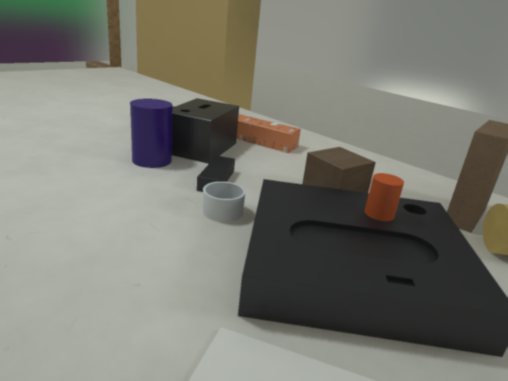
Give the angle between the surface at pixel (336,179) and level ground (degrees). 90°
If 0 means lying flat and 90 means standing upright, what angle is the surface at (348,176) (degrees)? 90°
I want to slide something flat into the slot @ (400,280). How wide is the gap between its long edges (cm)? 0.8cm
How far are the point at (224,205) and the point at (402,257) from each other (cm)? 15.7cm
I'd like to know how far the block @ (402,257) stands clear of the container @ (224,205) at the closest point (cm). 1.5cm
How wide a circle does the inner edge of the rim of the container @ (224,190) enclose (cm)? 3.6cm
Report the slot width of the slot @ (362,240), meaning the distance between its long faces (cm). 4.2cm
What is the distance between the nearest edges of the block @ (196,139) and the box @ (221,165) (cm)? 1.7cm
